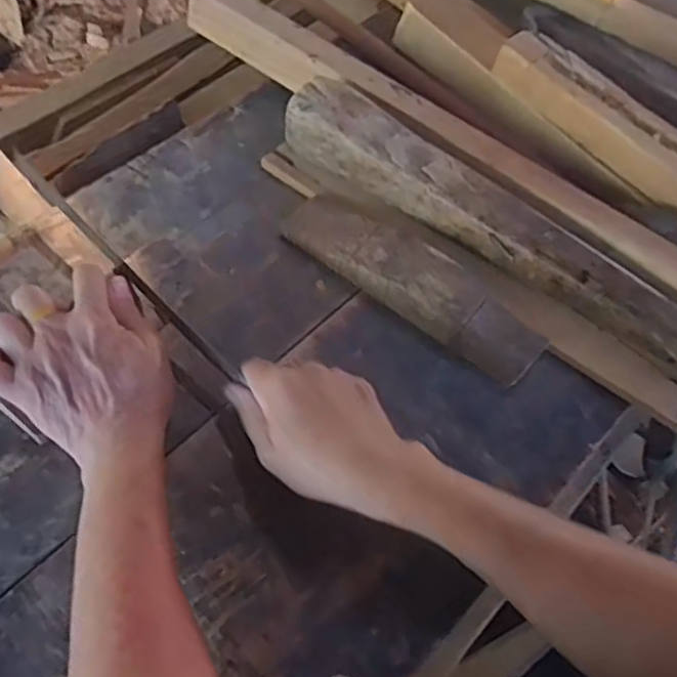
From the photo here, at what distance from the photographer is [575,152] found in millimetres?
570

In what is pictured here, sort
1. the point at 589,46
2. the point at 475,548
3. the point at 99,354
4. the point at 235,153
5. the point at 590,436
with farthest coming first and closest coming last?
the point at 589,46 > the point at 235,153 > the point at 590,436 > the point at 99,354 > the point at 475,548

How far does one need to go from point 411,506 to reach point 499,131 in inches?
15.04

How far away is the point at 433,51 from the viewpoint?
2.026 ft

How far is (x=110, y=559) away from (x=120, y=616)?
2.9cm

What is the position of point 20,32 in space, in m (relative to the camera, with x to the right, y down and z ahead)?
(-0.782, -0.754, 1.666)

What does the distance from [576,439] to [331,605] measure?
0.205 meters

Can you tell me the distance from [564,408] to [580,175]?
8.41 inches

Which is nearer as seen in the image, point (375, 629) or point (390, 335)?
point (375, 629)

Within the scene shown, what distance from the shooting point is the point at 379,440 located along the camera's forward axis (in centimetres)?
39.0

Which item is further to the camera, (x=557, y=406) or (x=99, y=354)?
(x=557, y=406)

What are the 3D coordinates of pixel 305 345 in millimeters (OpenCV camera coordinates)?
(-24, 5, 489)

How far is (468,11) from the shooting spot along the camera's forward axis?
0.625 metres

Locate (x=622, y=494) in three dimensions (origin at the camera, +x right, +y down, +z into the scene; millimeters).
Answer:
(496, 272, 1199)

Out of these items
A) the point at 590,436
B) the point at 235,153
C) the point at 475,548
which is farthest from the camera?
the point at 235,153

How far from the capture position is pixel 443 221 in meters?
0.512

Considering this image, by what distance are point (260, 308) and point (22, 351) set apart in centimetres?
16.3

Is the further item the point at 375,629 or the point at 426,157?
the point at 426,157

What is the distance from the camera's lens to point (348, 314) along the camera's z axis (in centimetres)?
50.6

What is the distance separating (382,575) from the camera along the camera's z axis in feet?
1.373

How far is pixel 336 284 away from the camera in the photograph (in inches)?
20.41

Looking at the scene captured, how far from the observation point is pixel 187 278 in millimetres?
506

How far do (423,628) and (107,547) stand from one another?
0.635 feet
